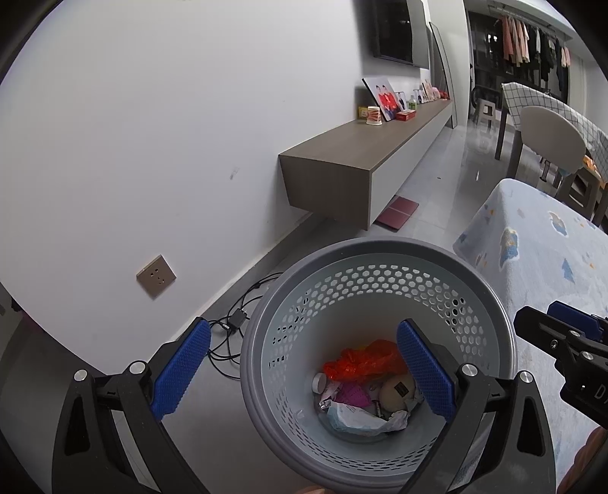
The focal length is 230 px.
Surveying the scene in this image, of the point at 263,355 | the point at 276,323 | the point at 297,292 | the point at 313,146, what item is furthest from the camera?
the point at 313,146

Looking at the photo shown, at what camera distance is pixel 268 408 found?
15.5cm

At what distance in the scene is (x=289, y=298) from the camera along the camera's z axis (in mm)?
248

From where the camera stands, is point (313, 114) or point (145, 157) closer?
point (145, 157)

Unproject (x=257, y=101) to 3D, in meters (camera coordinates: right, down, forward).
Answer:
(-0.136, -0.438, 0.556)

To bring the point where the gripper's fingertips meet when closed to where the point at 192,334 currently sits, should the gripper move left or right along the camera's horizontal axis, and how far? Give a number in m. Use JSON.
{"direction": "left", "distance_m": 0.048}

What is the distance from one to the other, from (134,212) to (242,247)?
0.370 metres

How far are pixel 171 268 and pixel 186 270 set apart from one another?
0.050m

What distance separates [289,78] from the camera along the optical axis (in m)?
0.597

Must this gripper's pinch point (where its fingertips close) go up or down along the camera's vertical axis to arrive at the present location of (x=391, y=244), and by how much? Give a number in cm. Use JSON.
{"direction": "up", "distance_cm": 4.6}

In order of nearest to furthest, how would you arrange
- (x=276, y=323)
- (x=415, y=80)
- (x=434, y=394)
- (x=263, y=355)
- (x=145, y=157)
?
1. (x=434, y=394)
2. (x=263, y=355)
3. (x=276, y=323)
4. (x=145, y=157)
5. (x=415, y=80)

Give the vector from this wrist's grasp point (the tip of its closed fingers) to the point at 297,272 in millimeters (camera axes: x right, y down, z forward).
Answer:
(-8, -16, 115)

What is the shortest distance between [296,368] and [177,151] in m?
0.512

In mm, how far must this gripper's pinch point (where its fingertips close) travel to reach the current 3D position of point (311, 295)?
146

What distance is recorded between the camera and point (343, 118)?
89.7cm

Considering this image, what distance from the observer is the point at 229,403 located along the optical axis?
0.521 meters

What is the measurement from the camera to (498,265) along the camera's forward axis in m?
0.264

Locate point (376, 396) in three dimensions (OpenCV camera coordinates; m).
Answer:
(0.125, 0.248, 0.339)

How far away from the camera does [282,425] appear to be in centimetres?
15.4

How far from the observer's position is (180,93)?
386 mm

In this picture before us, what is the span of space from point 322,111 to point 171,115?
582 millimetres

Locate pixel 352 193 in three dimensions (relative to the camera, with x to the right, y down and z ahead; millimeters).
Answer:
(134, -172, 636)

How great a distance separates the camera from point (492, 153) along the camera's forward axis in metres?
1.645

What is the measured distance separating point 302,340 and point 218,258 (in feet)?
1.512

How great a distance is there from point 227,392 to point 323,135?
920mm

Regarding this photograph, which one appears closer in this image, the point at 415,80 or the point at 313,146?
the point at 313,146
